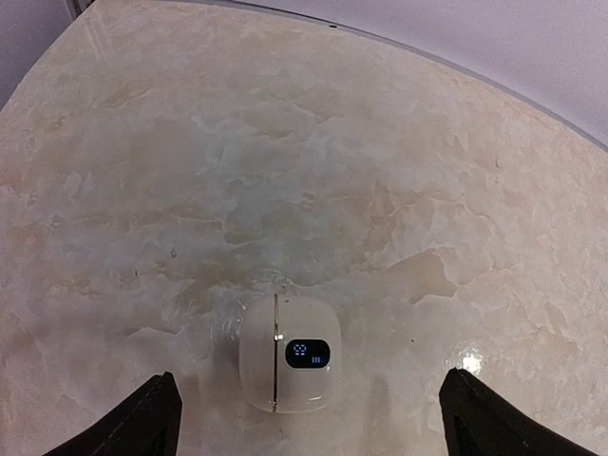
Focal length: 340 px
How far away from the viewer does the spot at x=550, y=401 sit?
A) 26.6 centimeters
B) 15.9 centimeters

B

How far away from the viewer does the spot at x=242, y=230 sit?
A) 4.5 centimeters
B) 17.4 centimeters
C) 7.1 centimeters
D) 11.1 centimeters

B

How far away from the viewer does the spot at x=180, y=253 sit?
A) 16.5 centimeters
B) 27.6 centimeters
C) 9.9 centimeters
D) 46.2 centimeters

A

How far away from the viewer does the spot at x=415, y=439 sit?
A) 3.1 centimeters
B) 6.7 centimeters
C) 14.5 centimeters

C

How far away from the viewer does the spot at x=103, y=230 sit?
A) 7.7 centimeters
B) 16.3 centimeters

B

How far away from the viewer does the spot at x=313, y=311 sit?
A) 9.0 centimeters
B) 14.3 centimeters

B

